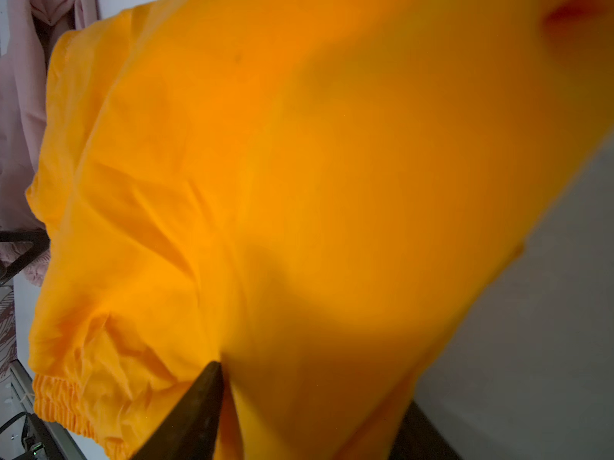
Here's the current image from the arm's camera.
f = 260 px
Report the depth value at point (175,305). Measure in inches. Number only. 4.1
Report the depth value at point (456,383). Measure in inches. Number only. 3.4
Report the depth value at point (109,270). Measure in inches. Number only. 4.2
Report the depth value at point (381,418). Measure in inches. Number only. 2.9
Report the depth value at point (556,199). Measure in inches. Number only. 2.8
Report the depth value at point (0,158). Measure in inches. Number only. 12.2
